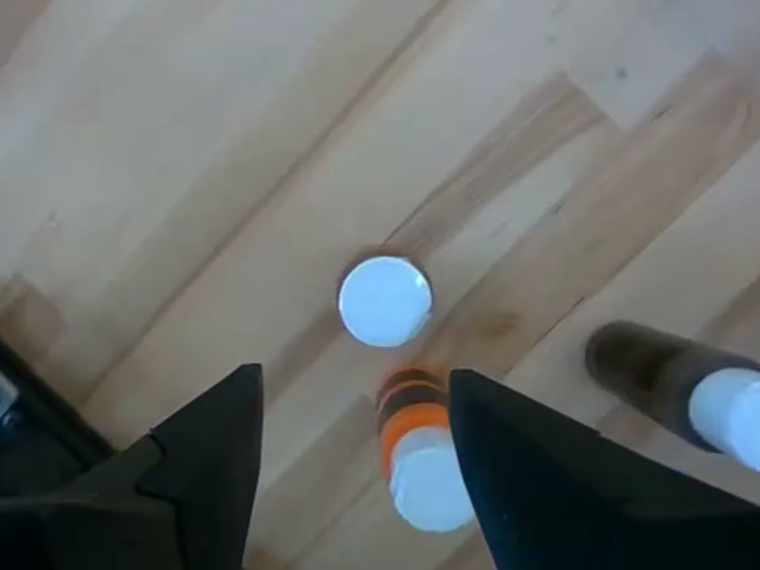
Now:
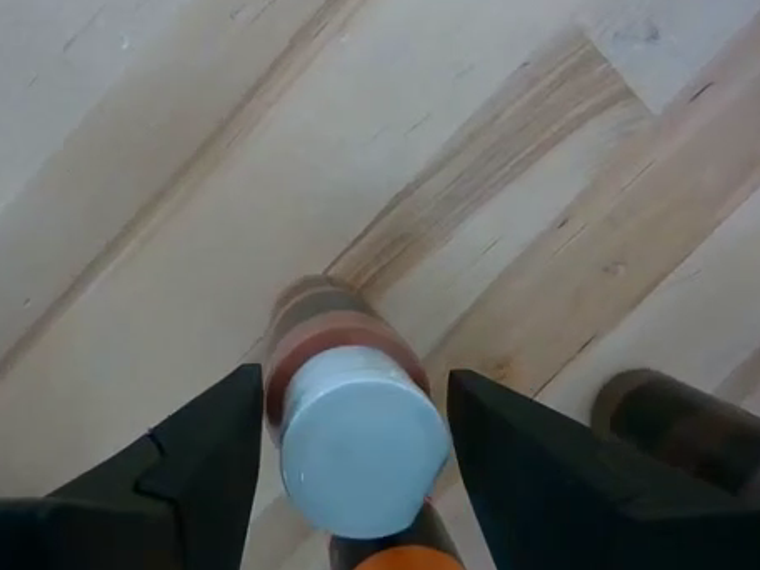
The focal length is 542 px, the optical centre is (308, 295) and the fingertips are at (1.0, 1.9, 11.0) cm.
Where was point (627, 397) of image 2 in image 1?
[615, 342]
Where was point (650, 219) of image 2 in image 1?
[625, 208]
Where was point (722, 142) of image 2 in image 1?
[680, 150]
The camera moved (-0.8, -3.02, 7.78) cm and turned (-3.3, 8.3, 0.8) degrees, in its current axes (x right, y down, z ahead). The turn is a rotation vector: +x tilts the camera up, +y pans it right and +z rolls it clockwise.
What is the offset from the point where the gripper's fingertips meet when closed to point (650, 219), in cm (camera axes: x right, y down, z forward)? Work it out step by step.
Same point in image 1: (625, 208)
Lens distortion: small
With the camera's turn undone = (625, 208) rotated by (3.3, -8.3, -0.8) degrees = (529, 179)
Parallax in x = 529 - 650 = -121 px
Pixels from centre = 529 - 308 = 221 px
Depth = (focal length * move right - pixels from centre * move ahead) / parallax = (542 * (-0.8) - 221 * 7.78) / (-121) = (-433.6 - 1719.38) / (-121) = -2152.98 / (-121) = 17.8 cm
Right of the camera: about 11.4 cm
Down from the camera: about -2.5 cm
Offset = (right, down, depth) - fingertips = (11.4, -2.5, 17.8) - (1.0, 1.9, 11.0) = (10.4, -4.4, 6.8) cm
Would the fingertips close on that exact spot? no
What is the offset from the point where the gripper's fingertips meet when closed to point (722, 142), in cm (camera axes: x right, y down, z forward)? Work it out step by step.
Same point in image 1: (680, 150)
Lens distortion: small
With the camera's turn undone = (680, 150) rotated by (3.3, -8.3, -0.8) degrees = (577, 125)
Parallax in x = 577 - 722 = -145 px
Pixels from centre = 577 - 308 = 269 px
Depth = (focal length * move right - pixels from centre * move ahead) / parallax = (542 * (-0.8) - 269 * 7.78) / (-145) = (-433.6 - 2092.82) / (-145) = -2526.42 / (-145) = 17.4 cm
Right of the camera: about 13.5 cm
Down from the camera: about -5.0 cm
Offset = (right, down, depth) - fingertips = (13.5, -5.0, 17.4) - (1.0, 1.9, 11.0) = (12.5, -6.9, 6.4) cm
Would the fingertips close on that exact spot? no
